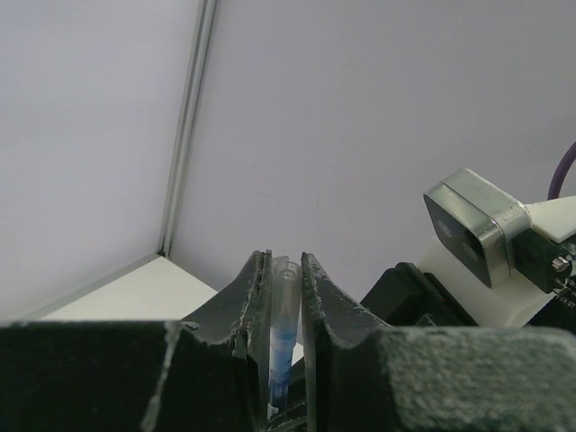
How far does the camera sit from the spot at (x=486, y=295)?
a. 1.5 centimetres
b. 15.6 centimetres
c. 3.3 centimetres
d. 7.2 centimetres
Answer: b
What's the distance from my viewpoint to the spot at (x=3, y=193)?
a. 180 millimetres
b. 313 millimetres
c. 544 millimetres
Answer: c
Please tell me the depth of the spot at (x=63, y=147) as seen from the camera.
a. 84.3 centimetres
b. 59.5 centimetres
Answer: b
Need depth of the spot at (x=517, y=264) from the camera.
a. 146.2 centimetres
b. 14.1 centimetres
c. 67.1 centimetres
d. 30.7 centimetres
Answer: b
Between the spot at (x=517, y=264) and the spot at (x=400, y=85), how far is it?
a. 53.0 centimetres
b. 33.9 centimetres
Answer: a
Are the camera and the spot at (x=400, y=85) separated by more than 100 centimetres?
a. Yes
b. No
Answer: b
